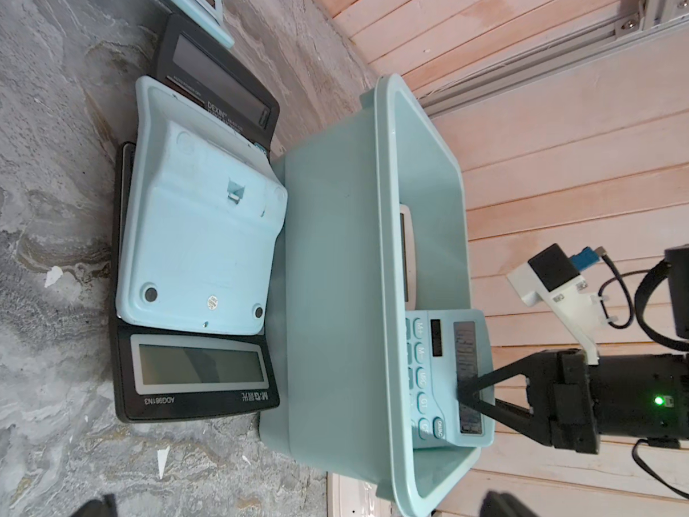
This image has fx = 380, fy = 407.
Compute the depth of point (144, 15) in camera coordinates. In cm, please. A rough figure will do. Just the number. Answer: 28
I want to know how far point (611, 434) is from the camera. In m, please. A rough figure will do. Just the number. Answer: 0.29
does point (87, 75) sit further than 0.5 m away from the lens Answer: no
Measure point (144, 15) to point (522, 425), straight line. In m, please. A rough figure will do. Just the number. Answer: 0.41
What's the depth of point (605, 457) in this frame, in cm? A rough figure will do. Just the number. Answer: 61
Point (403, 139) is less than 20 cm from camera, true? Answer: no
